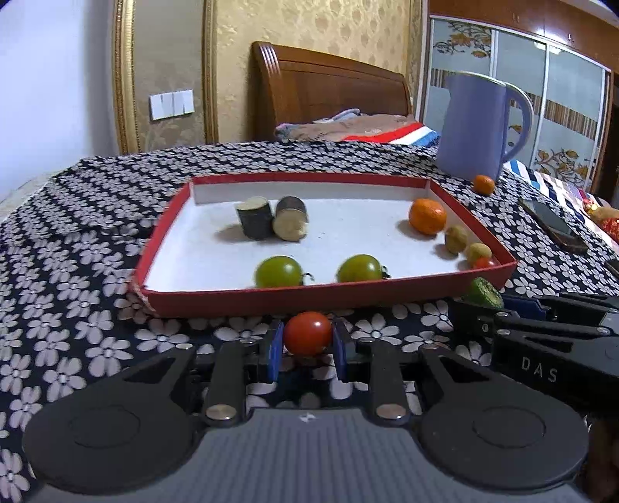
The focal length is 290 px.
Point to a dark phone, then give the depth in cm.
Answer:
(553,226), 35.3 cm

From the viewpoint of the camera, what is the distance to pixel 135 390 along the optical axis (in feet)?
0.202

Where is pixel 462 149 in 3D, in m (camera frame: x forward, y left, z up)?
(0.507, -0.322, 0.223)

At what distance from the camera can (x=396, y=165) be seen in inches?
21.51

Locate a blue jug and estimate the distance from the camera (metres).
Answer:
(474, 128), 0.476 metres

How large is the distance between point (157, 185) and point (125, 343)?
0.327m

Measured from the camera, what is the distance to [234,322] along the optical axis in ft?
0.653

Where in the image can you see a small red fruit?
(486, 263)

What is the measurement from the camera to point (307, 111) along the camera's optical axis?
1.318m

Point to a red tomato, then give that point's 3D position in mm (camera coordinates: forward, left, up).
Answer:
[308,334], at (135, -1, -36)

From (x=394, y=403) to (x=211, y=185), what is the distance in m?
0.320

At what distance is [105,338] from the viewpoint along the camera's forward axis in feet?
0.549

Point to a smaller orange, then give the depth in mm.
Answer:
[484,185], 449 mm

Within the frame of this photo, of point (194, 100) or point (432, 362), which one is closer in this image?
point (432, 362)

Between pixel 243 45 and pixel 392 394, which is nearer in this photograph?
pixel 392 394

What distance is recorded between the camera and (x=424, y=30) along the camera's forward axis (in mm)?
2282

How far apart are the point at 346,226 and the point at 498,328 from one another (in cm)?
20.4

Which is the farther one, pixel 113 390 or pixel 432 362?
pixel 432 362

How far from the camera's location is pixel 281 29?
1103 millimetres

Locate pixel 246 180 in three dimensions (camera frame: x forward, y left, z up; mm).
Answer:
(334, 72, 92)

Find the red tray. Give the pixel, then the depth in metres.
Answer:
[329, 298], 0.195 metres

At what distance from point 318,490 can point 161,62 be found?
1.124 m

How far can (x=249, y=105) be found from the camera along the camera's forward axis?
117.6cm
